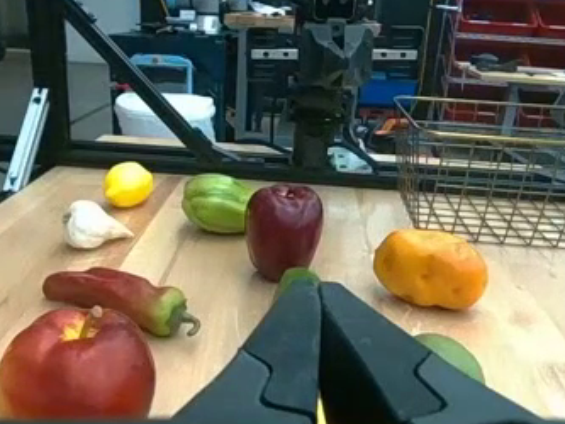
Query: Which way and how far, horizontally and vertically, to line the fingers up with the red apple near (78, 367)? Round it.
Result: 10 centimetres left; 10 centimetres down
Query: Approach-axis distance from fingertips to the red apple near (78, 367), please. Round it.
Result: 11 centimetres
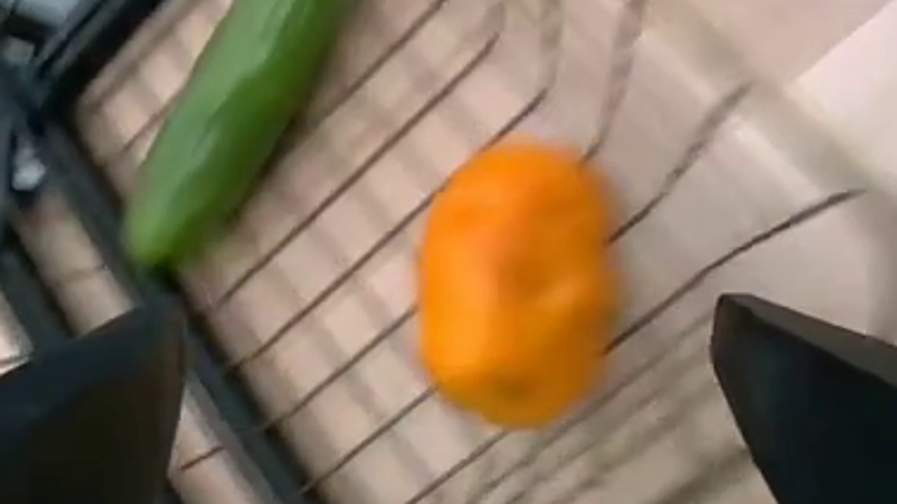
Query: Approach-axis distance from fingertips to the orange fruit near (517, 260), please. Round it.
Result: 12 centimetres
